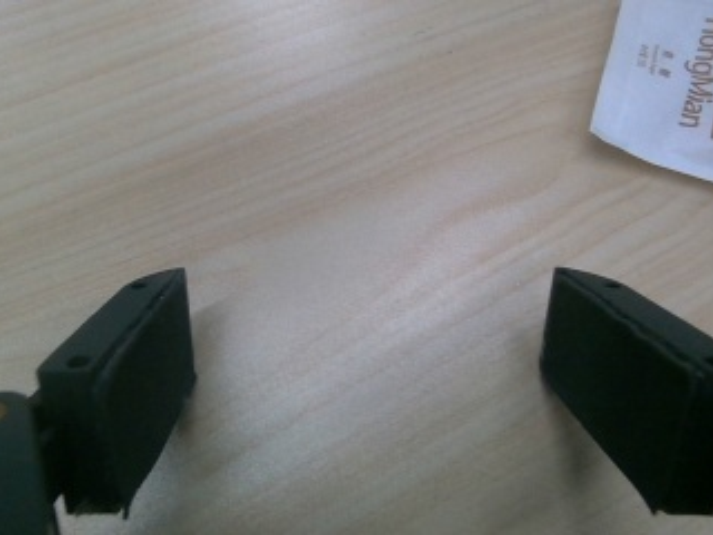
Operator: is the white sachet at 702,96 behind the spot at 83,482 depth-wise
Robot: yes
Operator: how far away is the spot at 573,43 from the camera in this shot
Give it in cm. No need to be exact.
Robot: 15 cm
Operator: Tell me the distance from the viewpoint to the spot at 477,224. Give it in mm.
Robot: 122 mm
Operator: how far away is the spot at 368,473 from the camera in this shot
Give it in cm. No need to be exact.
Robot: 10 cm
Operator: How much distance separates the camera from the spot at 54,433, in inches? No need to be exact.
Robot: 2 in
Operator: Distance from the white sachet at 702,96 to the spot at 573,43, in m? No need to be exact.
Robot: 0.04 m
